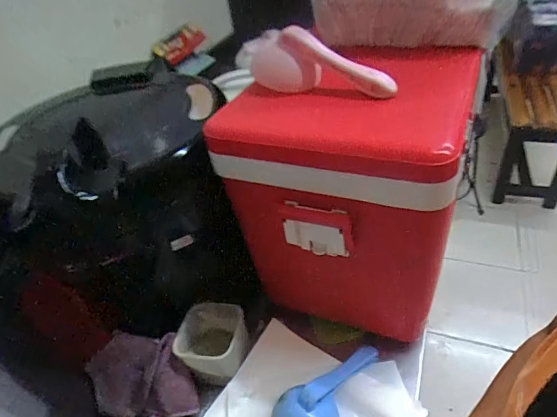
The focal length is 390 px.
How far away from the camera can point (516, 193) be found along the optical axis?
1.781 metres

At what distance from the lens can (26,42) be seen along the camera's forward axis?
1008 mm

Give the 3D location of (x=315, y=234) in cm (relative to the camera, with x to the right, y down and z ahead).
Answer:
(4.8, 3.2, 49.2)

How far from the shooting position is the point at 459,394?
3.979 ft

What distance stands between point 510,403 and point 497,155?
1780mm

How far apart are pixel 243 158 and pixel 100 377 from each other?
420mm

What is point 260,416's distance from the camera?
1.897 feet

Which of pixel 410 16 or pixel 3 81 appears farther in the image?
pixel 3 81

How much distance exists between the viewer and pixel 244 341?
0.622 metres

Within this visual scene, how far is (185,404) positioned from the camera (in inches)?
22.96

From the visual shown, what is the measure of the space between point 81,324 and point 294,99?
465 mm

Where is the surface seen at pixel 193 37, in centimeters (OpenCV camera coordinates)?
(-22.2, -45.4, 104.8)

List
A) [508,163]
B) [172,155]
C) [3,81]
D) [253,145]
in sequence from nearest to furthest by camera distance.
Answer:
[253,145] → [172,155] → [3,81] → [508,163]

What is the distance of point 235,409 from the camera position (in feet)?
1.893

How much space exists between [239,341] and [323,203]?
28.3 centimetres

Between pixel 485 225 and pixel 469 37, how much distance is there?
1374 millimetres

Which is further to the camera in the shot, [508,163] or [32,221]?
[508,163]

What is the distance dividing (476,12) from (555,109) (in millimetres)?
1807

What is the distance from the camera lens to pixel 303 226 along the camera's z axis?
0.493 meters

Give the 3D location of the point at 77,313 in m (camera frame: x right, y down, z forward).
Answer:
(-0.301, 0.159, 0.616)

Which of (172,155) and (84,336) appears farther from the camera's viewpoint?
(84,336)

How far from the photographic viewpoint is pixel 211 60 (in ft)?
3.702

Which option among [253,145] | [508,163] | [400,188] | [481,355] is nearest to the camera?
[400,188]
